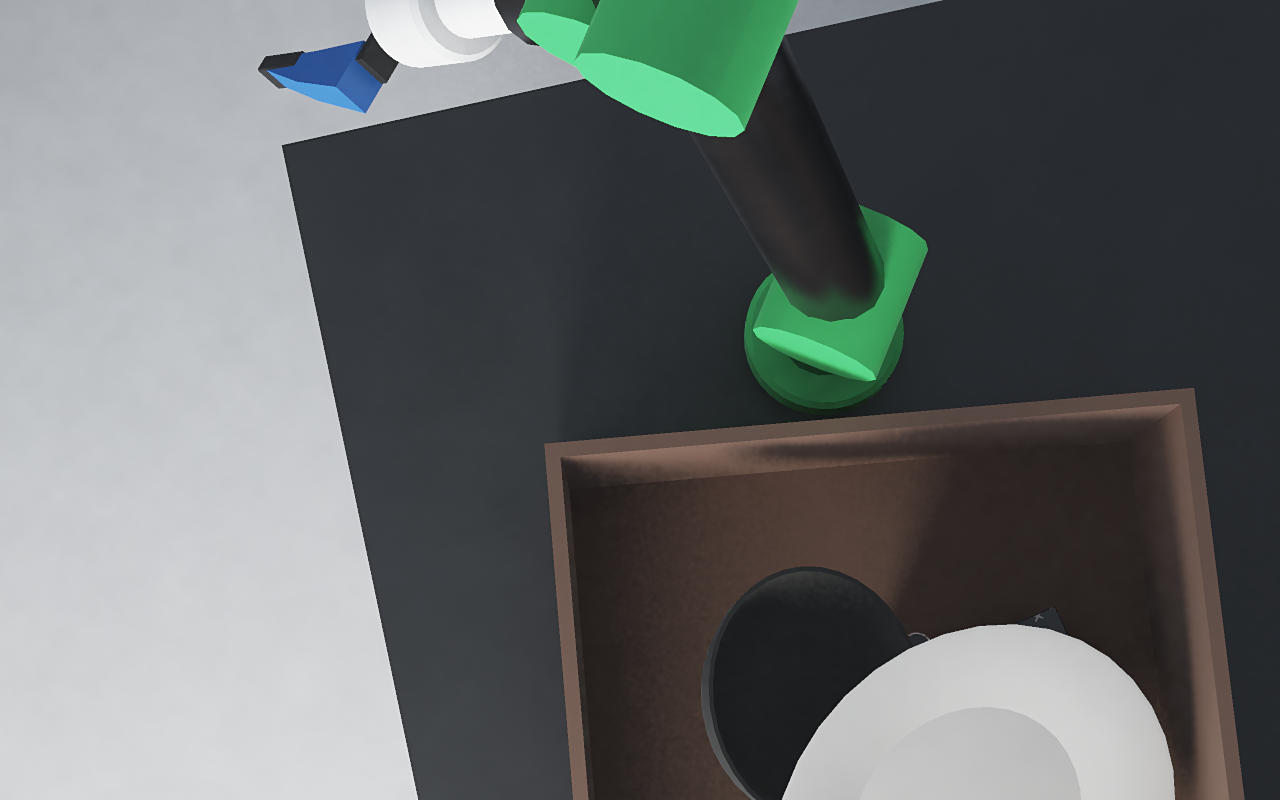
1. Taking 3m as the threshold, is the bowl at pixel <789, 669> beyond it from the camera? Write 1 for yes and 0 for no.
0
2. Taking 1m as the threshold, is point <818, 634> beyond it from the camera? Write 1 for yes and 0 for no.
1
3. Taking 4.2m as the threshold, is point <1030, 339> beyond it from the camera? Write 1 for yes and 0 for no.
0
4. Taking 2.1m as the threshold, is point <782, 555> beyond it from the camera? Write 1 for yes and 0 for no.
0
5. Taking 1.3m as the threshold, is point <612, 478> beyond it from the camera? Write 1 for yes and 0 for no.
1
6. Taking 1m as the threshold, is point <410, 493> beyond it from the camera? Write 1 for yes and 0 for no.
1
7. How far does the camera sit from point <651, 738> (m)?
1.64m
